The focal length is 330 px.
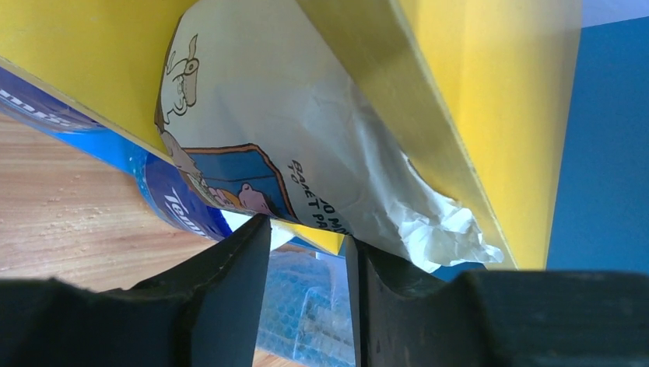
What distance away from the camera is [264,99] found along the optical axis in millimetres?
93

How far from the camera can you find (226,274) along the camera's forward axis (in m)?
0.082

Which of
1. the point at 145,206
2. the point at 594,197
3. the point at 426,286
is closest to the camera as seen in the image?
the point at 426,286

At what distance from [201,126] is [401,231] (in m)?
0.077

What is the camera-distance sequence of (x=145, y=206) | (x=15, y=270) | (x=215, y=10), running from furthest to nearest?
(x=145, y=206) > (x=15, y=270) > (x=215, y=10)

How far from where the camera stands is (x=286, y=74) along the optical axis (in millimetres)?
87

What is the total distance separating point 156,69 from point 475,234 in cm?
14.0

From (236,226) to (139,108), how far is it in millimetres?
91

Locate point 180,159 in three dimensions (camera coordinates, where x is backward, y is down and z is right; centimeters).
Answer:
(-13.6, -1.0, -5.9)

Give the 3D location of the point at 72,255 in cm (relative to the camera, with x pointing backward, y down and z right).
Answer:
(-24.4, 5.4, -18.8)

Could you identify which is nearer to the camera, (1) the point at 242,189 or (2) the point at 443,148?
(2) the point at 443,148

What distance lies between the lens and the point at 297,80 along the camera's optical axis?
85 mm

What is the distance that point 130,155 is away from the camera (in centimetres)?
25.4

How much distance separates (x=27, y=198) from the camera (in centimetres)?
22.1

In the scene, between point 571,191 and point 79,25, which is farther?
point 571,191

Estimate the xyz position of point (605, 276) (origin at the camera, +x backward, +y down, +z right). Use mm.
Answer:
(-34, 10, 29)

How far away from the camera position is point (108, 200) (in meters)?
0.259

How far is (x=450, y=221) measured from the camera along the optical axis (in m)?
0.092

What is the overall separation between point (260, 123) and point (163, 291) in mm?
52

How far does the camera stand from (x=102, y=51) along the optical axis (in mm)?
126

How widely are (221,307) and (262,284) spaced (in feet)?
0.170

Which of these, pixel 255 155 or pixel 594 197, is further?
pixel 594 197

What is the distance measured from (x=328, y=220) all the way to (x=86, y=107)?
0.102 meters
